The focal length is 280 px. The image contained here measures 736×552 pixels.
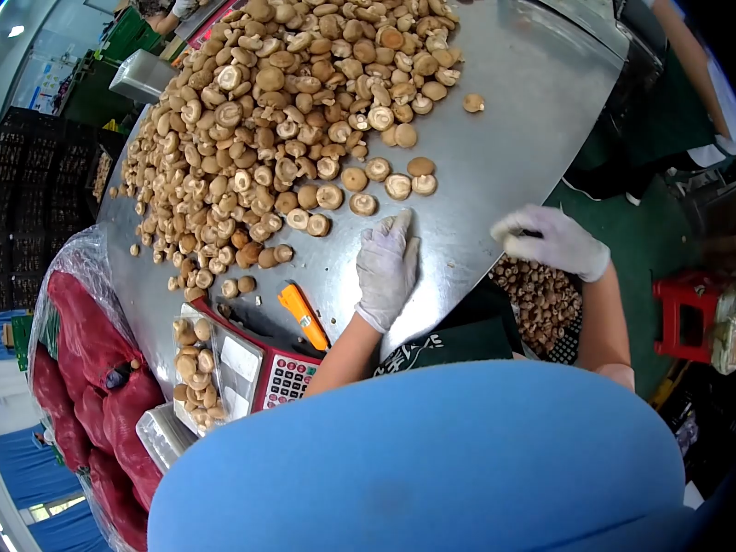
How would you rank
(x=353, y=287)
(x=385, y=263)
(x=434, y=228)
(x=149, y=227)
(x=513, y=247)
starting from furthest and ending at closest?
1. (x=149, y=227)
2. (x=353, y=287)
3. (x=434, y=228)
4. (x=385, y=263)
5. (x=513, y=247)

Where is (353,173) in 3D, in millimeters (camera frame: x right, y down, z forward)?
(-21, -166, 440)

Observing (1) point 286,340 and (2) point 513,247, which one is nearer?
(2) point 513,247

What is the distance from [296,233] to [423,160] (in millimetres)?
259

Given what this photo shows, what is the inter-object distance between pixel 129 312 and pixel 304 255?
738 mm

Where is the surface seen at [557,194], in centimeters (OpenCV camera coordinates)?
(82.0, -34.4, 97.7)

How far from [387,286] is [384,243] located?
0.199 ft

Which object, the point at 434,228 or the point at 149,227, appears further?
the point at 149,227

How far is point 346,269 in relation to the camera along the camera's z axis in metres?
0.480

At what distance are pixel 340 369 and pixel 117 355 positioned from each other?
2.915ft

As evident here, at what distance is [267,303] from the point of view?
525 millimetres

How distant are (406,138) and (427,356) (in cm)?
33.0

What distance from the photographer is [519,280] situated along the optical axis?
3.292 feet

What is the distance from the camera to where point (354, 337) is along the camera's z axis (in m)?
0.389

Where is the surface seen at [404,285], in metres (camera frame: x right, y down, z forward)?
(0.049, 0.013, 0.381)

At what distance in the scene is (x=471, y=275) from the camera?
1.371ft

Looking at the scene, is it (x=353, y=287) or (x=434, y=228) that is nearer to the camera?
(x=434, y=228)

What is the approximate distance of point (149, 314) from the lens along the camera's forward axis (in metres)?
0.651

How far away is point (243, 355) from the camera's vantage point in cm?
41.2

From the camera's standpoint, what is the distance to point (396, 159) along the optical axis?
454mm

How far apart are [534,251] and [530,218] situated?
0.041 meters

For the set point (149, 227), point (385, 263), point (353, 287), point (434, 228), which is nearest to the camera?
point (385, 263)

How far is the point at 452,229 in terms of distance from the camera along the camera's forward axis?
1.382ft
